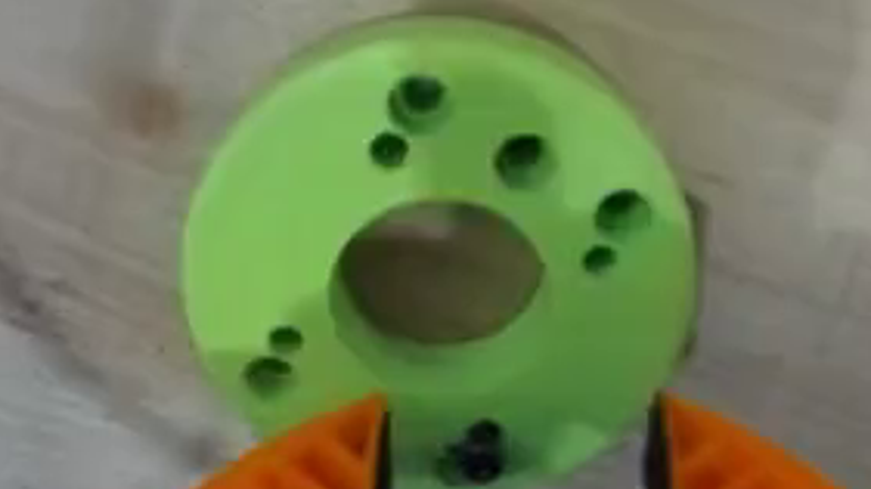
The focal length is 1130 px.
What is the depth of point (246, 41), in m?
0.191
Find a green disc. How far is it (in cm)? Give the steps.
Position in the image: (441, 109)
Edges: (215, 155), (680, 353)
Size in pixels = √((680 − 215)² + (353 − 155)²) = 505 px
Real size ≈ 8.5 cm
Depth = focal length × real size / size in pixels = 1130 × 8.5 / 505 = 19.0 cm
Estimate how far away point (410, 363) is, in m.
0.209
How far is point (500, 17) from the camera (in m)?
0.190
